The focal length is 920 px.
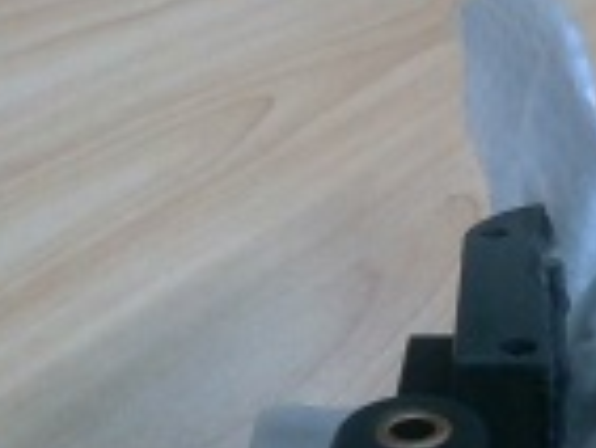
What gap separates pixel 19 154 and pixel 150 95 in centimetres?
4.0

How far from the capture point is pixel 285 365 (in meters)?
0.215

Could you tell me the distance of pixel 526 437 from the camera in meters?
0.074

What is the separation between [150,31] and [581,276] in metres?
0.216

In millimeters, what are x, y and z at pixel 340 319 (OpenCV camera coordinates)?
(11, 23, 226)

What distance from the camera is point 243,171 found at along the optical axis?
0.256 m

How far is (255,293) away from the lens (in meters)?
0.229

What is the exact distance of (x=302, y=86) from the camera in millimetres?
282

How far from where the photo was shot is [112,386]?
208mm

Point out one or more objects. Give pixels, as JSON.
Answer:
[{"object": "white wipe", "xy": [534, 95]}]

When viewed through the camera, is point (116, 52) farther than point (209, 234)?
Yes

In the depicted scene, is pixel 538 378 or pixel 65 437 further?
pixel 65 437

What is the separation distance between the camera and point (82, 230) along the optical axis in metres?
0.236

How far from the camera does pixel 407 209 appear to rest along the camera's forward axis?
254 mm

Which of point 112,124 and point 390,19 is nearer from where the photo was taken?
point 112,124

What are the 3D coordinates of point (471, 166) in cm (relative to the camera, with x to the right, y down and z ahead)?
(5.1, -1.7, 26.9)

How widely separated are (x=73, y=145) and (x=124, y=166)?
0.047 feet
